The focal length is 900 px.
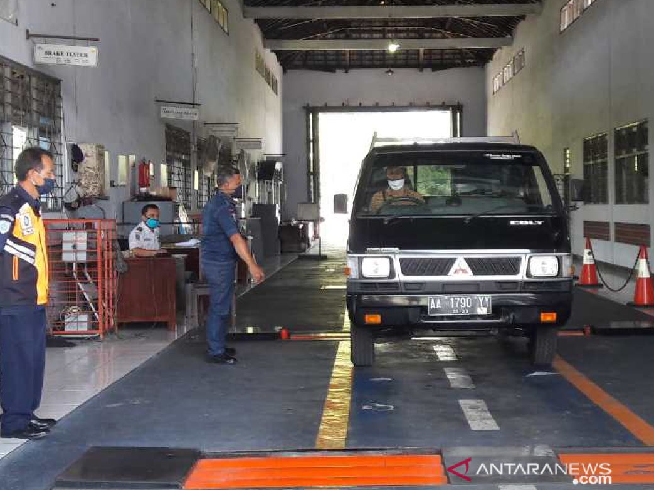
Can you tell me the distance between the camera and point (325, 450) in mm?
5283

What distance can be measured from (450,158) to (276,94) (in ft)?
109

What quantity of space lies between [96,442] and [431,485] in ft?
7.32

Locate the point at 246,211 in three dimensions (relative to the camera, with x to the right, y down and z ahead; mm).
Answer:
(-2670, -1116, 29919)

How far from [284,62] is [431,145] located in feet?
117

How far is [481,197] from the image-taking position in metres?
7.88

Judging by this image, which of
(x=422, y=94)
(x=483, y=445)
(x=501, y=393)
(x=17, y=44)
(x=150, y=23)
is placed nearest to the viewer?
(x=483, y=445)

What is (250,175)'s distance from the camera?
31.6 metres

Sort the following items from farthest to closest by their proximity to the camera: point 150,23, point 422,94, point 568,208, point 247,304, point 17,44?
point 422,94, point 150,23, point 247,304, point 17,44, point 568,208

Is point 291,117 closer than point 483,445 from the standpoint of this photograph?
No

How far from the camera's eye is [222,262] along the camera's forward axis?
8.30 meters

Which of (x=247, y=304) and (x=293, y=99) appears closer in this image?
(x=247, y=304)

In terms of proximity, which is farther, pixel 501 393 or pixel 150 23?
pixel 150 23

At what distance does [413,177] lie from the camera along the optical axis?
8046 millimetres

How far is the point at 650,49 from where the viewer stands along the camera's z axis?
16.6 m

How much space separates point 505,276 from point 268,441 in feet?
8.58

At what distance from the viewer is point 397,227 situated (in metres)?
7.50

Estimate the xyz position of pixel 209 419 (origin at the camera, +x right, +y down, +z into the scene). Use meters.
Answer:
(-0.81, 1.21, 6.24)

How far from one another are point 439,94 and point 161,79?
88.3ft

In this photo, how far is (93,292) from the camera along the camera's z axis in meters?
10.1

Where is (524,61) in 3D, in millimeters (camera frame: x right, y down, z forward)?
(7056, -6574, 32118)

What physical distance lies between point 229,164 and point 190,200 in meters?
5.44

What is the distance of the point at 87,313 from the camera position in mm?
10133
